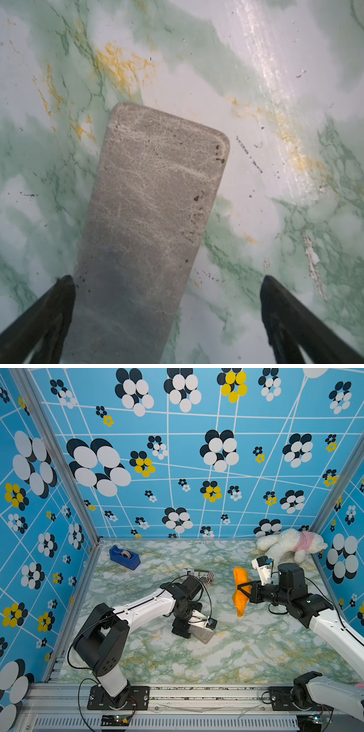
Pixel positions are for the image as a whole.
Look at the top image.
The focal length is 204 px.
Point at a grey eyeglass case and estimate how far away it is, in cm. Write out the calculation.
Location: (156, 195)
Endpoints: (84, 229), (195, 257)
Size in the image = √((195 − 84)² + (257 − 229)²) = 114 px
True size ≈ 6.5 cm
Distance = focal length × true size / size in the image = 204 × 6.5 / 114 = 11.6 cm
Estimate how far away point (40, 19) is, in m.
0.138
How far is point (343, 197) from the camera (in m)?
0.132
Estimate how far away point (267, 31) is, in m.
0.124
